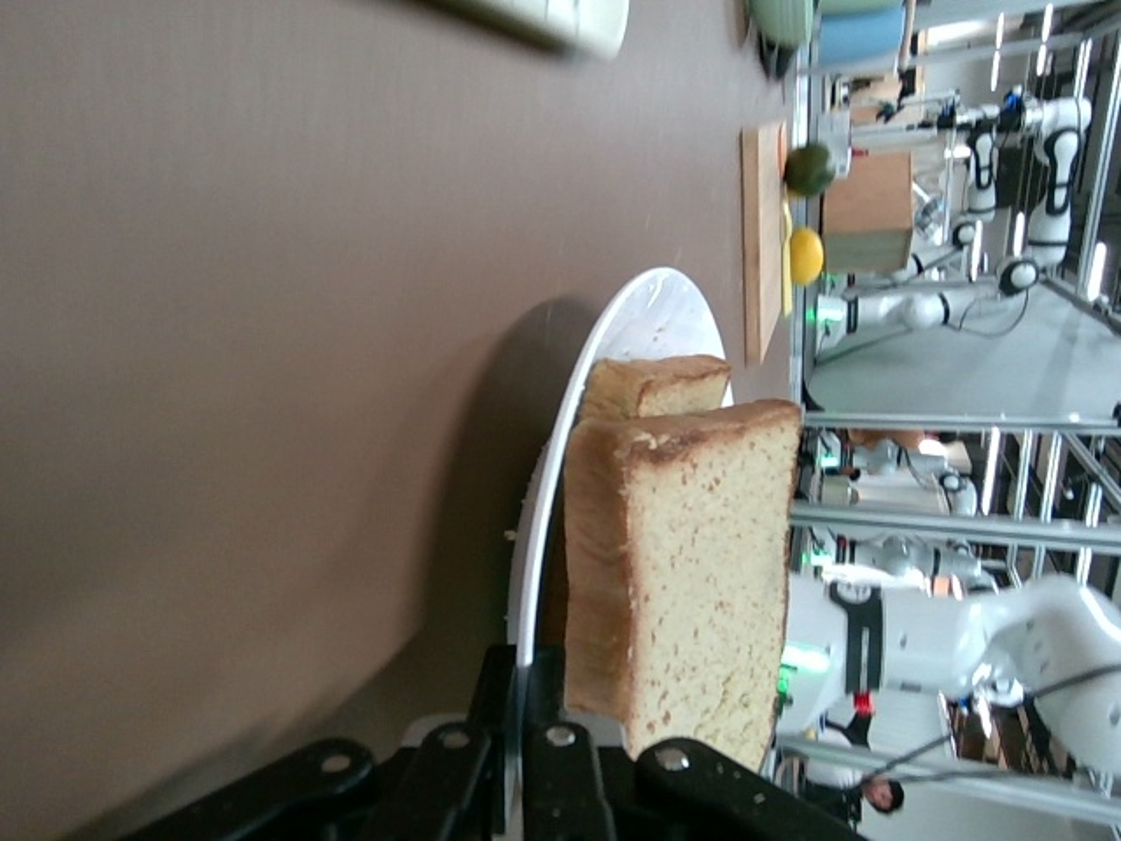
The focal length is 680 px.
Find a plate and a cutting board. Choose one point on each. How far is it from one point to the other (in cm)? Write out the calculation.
Plate: at (659, 316), depth ~ 24.7 cm
Cutting board: at (761, 144), depth ~ 68.5 cm
Gap across the image ~ 29.6 cm
Depth gap = 68.5 - 24.7 = 43.8 cm
Distance = sqrt(gap across the image**2 + depth gap**2) = sqrt(29.6**2 + 43.8**2) = 52.9 cm
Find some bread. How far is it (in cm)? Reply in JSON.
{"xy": [675, 500], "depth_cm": 17.9}
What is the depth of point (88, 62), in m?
0.090
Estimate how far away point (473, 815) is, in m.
0.110
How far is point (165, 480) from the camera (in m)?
0.102
